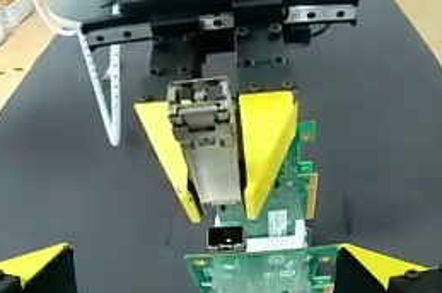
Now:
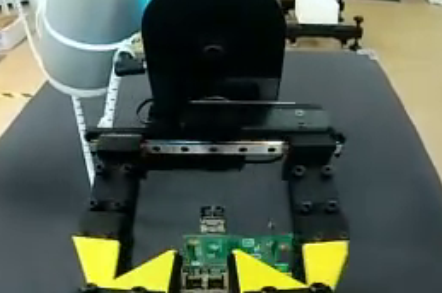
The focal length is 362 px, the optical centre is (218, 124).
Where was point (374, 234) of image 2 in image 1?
[404, 159]
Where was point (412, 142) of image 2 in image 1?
[431, 66]
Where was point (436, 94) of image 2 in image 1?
out of view
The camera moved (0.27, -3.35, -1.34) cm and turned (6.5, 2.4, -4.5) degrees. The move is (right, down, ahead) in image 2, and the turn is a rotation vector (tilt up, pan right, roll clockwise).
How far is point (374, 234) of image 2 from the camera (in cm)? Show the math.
In image 1: (404, 159)
Lens distortion: too large to triangulate
Depth: about 35.7 cm
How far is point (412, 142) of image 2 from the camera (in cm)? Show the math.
In image 1: (431, 66)
Lens distortion: too large to triangulate
Depth: about 47.3 cm
